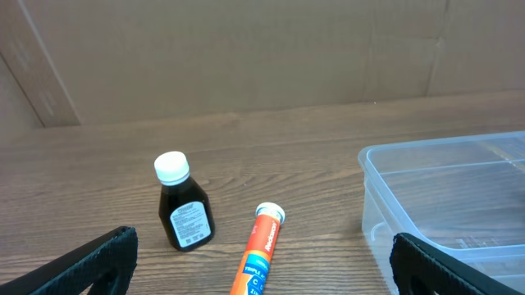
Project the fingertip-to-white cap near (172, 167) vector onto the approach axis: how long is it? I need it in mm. 147
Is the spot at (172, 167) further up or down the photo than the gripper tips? Up.
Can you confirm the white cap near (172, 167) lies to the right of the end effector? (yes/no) No.
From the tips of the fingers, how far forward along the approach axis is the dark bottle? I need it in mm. 142
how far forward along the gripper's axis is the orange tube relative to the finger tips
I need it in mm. 97
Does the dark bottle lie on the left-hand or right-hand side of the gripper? left
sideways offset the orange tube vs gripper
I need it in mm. 7 to the left
